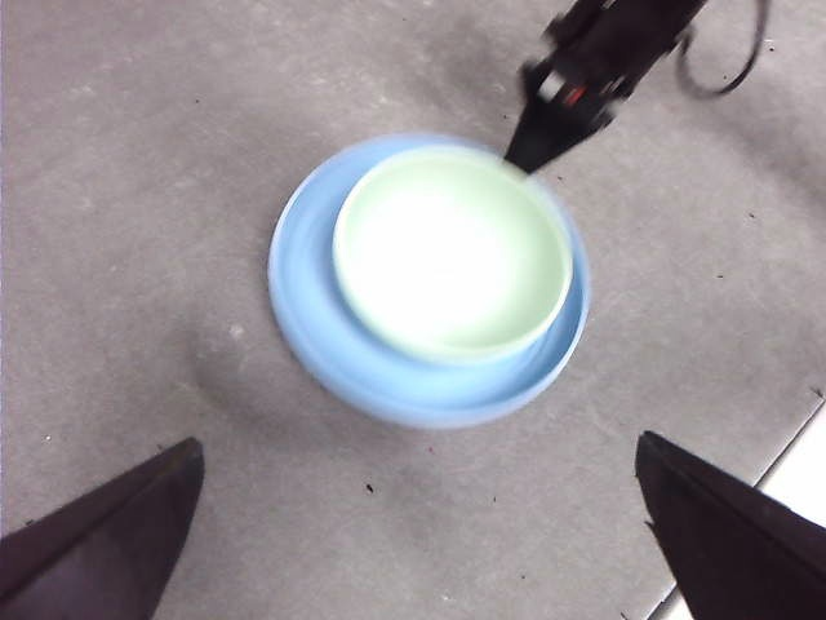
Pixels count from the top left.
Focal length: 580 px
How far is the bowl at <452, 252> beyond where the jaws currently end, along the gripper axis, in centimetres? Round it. 25cm.
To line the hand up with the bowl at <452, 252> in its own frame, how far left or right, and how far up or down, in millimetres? Right by 17mm; down by 23mm.
